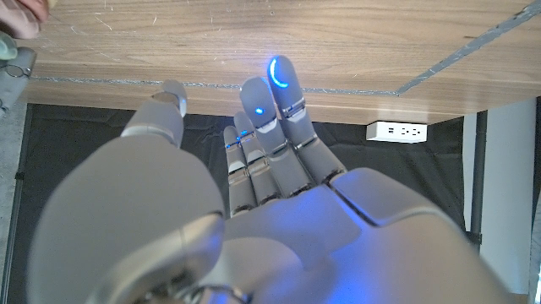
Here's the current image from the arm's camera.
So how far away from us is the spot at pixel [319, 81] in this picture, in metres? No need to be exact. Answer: Approximately 0.33 metres
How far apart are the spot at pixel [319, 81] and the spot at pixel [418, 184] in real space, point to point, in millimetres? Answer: Approximately 481 millimetres
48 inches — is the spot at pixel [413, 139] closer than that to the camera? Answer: Yes
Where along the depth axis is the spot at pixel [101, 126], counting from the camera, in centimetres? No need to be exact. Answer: Approximately 70 centimetres
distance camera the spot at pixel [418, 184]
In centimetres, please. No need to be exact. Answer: Approximately 57 centimetres
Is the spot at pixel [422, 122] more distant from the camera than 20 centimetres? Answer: Yes
